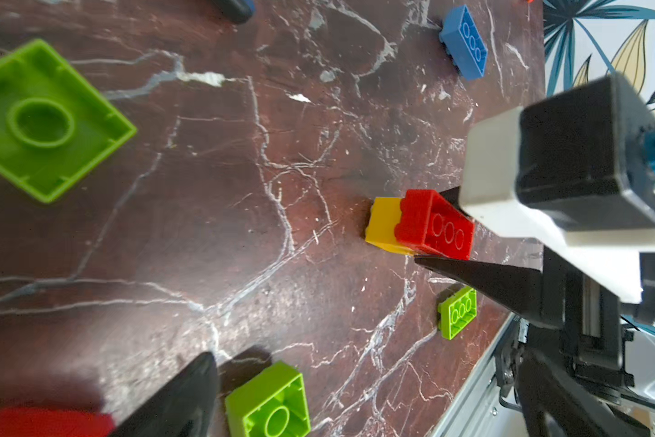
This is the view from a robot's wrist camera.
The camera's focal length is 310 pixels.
Is it wrong to say that the blue brick seen at <464, 45> sits right of the marble from the camera's point of view?
Options: no | yes
no
Suppose a depth-based mist overlay is applied to the picture. Which of the blue brick seen at <464, 45> or the marble would be hidden more by the mist?
Options: the blue brick | the marble
the blue brick
If the arm picks up objects in order from the right of the image to the left, which does it grab first, the marble or the blue brick seen at <464, 45>?
Options: the marble | the blue brick
the blue brick
With equal real widths, which would appear wider in the image: the marble or the blue brick seen at <464, 45>?
Options: the marble | the blue brick
the marble
